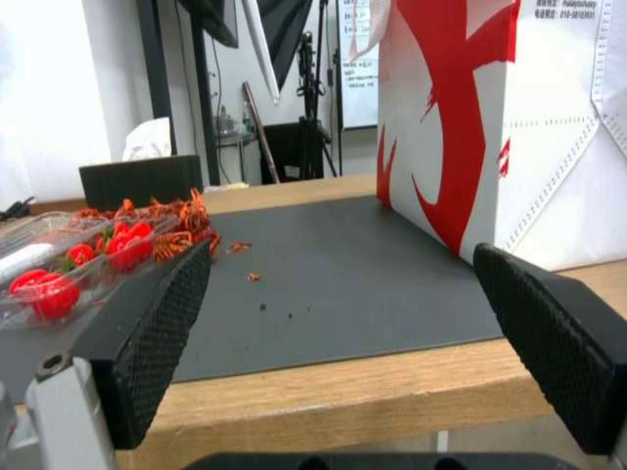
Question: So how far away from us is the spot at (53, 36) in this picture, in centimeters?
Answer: Somewhere near 71.1 centimeters.

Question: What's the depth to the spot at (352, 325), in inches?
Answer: I'd estimate 9.2 inches.

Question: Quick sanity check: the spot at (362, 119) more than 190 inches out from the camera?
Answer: No.

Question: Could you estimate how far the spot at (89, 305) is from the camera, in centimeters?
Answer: It's 30.5 centimeters away.

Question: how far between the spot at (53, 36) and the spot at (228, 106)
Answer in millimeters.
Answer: Looks like 2048 millimeters.

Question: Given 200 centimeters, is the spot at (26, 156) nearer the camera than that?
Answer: Yes.

